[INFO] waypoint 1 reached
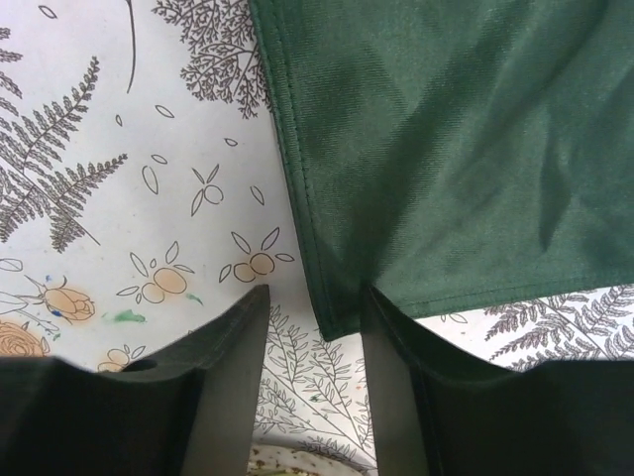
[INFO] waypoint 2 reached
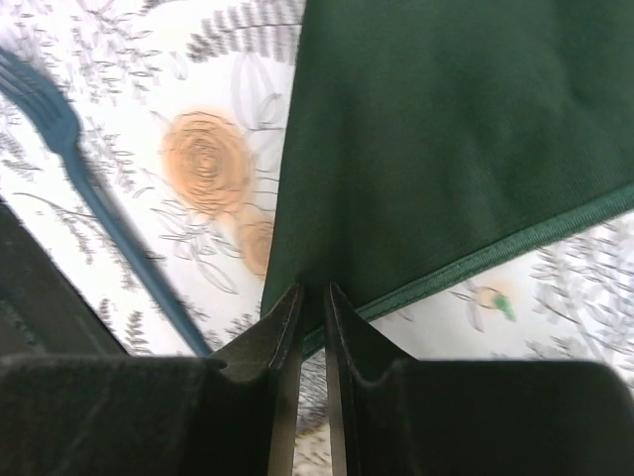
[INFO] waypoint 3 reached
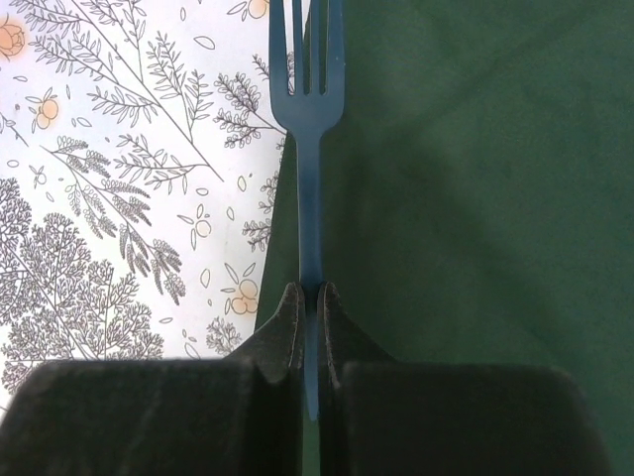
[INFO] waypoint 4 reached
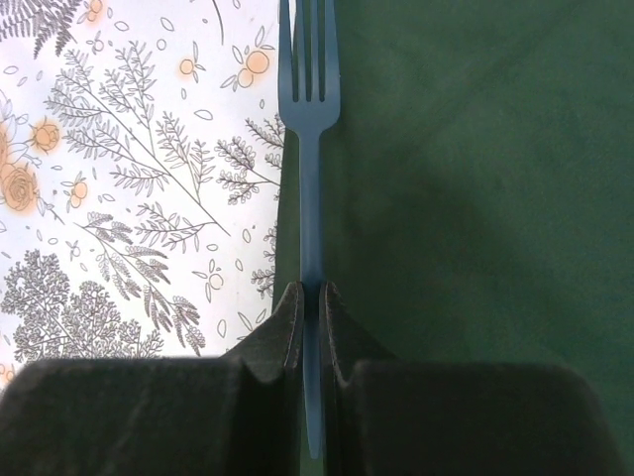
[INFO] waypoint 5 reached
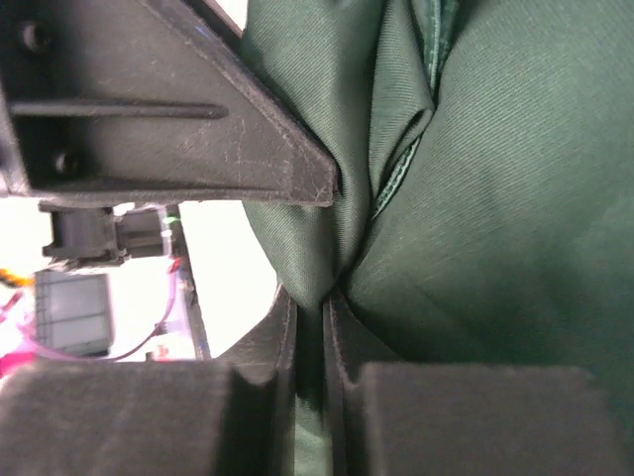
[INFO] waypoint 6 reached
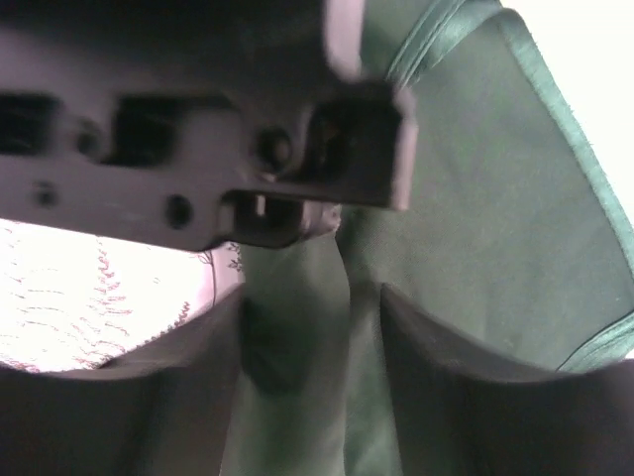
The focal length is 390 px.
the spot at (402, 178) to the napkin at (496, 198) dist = 141mm
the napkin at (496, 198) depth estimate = 160mm
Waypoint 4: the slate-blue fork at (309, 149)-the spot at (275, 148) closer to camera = the slate-blue fork at (309, 149)
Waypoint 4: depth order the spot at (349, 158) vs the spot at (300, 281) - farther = the spot at (349, 158)
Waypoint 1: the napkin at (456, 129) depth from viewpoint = 120mm
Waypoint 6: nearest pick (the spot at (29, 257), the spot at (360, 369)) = the spot at (29, 257)
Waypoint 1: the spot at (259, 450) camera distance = 189mm
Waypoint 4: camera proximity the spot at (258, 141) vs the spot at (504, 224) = the spot at (504, 224)
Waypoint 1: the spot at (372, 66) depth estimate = 111mm
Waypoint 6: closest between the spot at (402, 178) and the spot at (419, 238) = the spot at (402, 178)
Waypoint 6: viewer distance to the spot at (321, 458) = 164mm
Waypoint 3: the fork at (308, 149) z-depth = 127mm
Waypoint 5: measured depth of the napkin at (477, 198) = 88mm
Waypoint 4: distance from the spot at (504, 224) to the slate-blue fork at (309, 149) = 86mm
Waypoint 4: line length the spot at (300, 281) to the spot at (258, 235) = 57mm
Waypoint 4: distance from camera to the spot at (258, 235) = 194mm
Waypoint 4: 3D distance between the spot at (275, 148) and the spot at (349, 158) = 39mm
